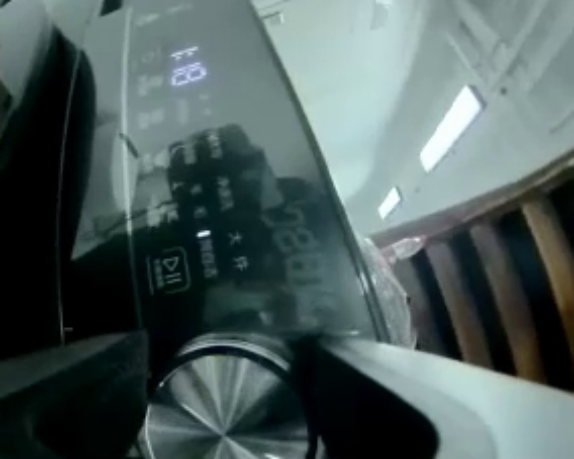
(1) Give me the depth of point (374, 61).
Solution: 2.07 meters.
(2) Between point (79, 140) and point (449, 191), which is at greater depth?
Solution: Point (449, 191).
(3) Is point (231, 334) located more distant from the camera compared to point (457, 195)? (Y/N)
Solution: N.
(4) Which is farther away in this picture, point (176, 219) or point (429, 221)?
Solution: Point (429, 221).
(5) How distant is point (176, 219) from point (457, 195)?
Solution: 3.34 meters.
